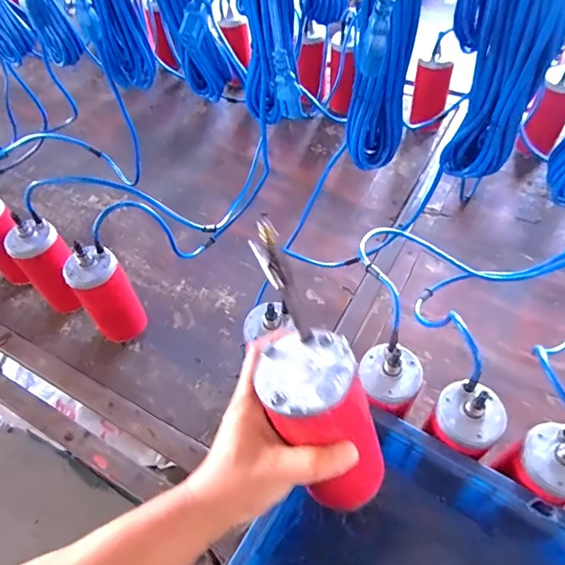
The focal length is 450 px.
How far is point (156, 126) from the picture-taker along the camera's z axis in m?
1.145

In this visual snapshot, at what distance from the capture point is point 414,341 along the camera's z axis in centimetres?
72.2

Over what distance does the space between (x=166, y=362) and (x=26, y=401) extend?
21.3cm

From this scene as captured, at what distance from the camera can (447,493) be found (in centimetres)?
53.3

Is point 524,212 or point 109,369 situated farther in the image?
point 524,212

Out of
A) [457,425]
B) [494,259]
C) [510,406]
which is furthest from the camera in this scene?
[494,259]

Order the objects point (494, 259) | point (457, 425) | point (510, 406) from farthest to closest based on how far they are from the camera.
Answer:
point (494, 259) > point (510, 406) > point (457, 425)

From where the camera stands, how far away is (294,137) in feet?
3.655

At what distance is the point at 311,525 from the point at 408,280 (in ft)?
1.448

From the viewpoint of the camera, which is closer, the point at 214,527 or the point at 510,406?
the point at 214,527

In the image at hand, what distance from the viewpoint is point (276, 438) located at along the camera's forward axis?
1.145 feet

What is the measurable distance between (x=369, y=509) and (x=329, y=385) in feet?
1.050

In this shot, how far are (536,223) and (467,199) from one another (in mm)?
139

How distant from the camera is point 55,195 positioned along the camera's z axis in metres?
1.015

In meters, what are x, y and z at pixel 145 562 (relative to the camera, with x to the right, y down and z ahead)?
(-0.102, 0.208, 0.337)

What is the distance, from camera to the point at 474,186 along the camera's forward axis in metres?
0.923

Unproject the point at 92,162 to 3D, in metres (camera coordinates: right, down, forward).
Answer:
(-0.471, -0.297, 1.125)

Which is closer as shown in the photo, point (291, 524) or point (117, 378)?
point (291, 524)

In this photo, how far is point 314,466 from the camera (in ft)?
1.072

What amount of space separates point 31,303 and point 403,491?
0.708m

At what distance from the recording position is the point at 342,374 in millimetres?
325

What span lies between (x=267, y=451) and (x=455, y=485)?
0.302 metres

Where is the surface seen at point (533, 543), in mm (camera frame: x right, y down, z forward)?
(274, 284, 494)
